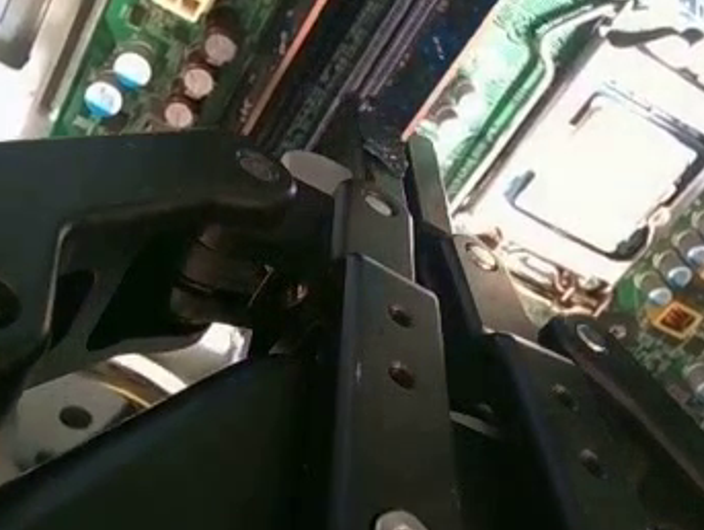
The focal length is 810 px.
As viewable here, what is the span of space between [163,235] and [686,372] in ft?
0.600

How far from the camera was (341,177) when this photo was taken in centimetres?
13.1

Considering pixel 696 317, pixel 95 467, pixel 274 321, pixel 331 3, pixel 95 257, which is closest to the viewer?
pixel 95 467

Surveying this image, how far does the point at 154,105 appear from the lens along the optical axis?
0.177 m

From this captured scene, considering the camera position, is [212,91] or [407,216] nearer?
[407,216]

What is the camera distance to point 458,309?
11.7 cm

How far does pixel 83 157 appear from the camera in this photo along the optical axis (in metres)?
0.094

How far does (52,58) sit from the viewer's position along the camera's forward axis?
184 millimetres

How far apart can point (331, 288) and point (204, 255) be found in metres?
0.018

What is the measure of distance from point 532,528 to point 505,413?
0.053ft

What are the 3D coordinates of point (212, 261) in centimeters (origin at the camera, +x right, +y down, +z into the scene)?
(-1.8, -0.1, 10.7)

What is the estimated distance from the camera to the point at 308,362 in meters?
0.091

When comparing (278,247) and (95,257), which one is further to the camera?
(278,247)

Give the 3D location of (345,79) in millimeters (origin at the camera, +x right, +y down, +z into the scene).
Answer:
(-1, -40, 171)

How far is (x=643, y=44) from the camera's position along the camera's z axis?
175mm

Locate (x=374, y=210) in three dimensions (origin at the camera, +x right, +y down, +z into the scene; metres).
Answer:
(0.003, -0.008, 0.123)

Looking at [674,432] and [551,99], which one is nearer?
[674,432]

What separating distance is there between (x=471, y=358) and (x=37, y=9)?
5.37 inches

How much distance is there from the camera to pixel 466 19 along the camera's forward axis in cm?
16.4

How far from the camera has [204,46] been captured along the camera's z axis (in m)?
0.164

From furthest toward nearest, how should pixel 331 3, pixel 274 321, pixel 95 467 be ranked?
pixel 331 3 → pixel 274 321 → pixel 95 467

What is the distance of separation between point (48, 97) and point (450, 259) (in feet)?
0.368

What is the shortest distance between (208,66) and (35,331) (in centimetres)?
10.6
